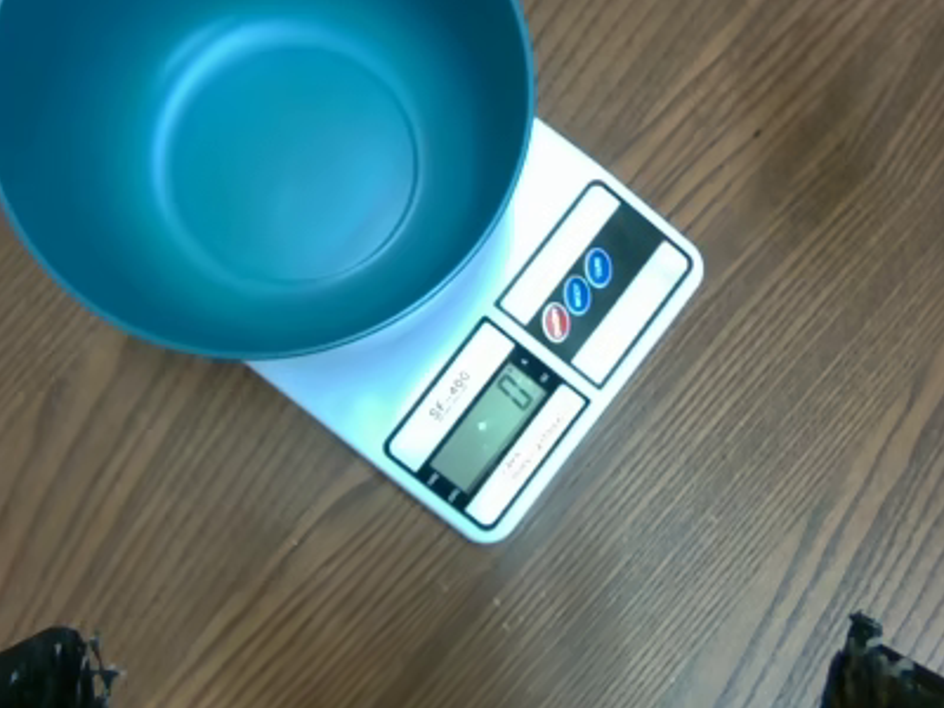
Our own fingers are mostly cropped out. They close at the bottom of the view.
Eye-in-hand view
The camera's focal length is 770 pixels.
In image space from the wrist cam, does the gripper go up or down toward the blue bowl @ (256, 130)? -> up
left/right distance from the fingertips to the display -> right: 1 cm
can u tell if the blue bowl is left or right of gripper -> left
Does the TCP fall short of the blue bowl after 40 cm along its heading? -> no
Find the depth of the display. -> 31 cm
